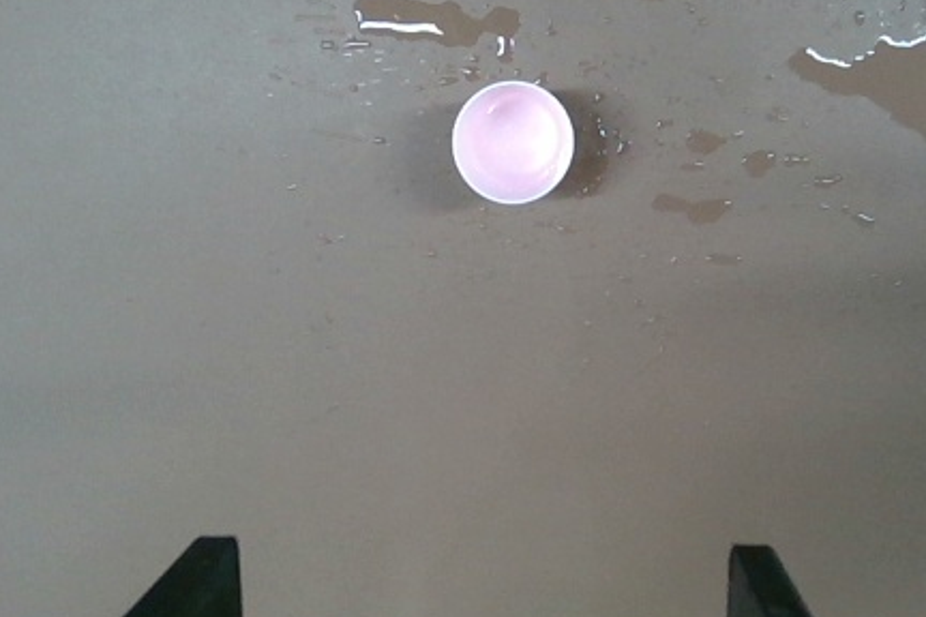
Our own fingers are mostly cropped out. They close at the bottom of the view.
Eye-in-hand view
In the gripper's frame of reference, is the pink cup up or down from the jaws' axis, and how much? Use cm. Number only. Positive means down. -12.1
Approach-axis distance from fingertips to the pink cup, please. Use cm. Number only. 38.3
